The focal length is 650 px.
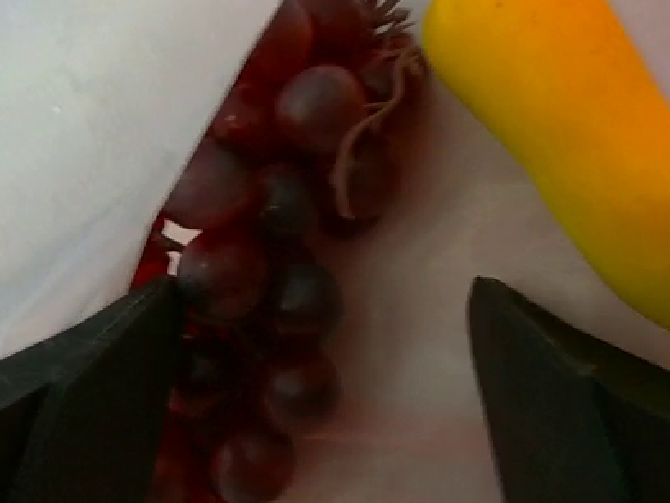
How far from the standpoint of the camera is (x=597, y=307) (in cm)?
13.0

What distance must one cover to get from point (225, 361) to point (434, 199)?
0.06m

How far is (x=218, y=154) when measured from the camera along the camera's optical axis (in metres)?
0.13

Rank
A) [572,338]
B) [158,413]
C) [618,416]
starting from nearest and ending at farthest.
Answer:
[618,416] < [572,338] < [158,413]

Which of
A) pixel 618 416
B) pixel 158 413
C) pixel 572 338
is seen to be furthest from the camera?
pixel 158 413

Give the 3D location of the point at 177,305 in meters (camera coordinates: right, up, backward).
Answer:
(-0.035, -0.012, -0.143)

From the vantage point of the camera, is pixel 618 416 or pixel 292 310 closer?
pixel 618 416

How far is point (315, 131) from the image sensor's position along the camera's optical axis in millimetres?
131

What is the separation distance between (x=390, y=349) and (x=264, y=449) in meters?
0.04

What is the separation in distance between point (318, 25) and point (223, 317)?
65 millimetres

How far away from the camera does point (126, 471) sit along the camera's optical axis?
0.12m

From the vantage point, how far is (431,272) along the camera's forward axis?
0.505 feet

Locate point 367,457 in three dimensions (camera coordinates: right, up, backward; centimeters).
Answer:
(0.8, -4.8, -15.5)

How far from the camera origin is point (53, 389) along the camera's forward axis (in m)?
0.09

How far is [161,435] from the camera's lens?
0.452 feet

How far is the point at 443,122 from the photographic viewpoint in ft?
0.52

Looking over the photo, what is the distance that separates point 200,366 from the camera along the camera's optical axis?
139 mm

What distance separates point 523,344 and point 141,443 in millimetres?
72

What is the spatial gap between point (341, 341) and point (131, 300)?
0.06m

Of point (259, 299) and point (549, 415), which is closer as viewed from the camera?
point (549, 415)

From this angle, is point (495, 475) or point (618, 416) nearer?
point (618, 416)

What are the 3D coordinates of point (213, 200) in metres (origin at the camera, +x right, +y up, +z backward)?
(-0.025, 0.011, -0.132)

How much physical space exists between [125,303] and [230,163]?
0.04 meters
